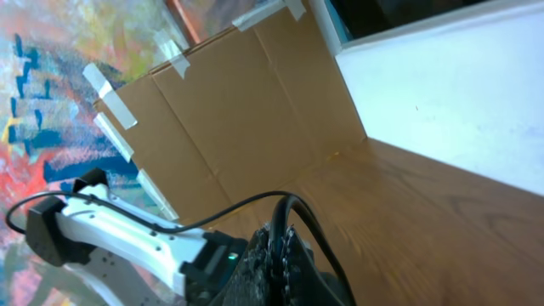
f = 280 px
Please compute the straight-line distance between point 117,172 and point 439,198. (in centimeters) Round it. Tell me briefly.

Just about 100 centimeters.

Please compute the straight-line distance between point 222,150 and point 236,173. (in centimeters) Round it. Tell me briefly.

Just about 11 centimeters.

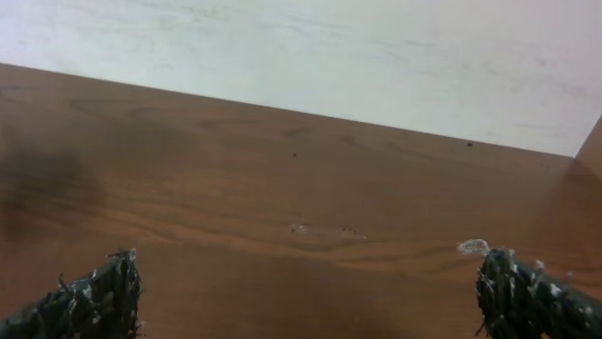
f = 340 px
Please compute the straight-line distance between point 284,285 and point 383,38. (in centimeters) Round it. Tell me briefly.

Just about 42 centimeters.

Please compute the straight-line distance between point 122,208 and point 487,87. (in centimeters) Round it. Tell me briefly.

Just about 58 centimeters.

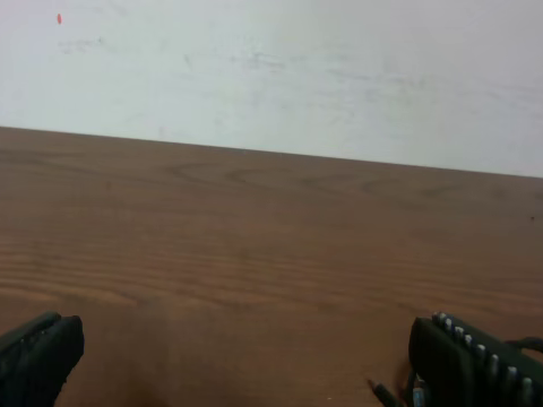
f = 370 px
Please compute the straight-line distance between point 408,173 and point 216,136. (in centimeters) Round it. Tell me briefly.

Just about 34 centimeters.

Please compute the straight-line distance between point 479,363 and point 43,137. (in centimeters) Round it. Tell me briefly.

Just about 62 centimeters.

